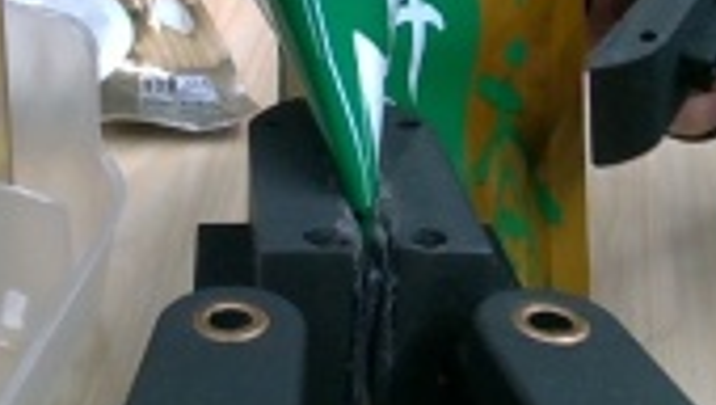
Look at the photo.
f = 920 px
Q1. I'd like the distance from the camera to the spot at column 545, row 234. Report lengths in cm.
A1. 19.2 cm

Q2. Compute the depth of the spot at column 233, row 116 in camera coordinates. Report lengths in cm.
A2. 37.4 cm

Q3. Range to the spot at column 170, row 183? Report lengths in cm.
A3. 34.4 cm

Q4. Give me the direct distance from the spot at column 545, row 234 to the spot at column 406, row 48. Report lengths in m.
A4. 0.082 m

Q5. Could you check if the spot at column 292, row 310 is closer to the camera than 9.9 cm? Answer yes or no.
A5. yes

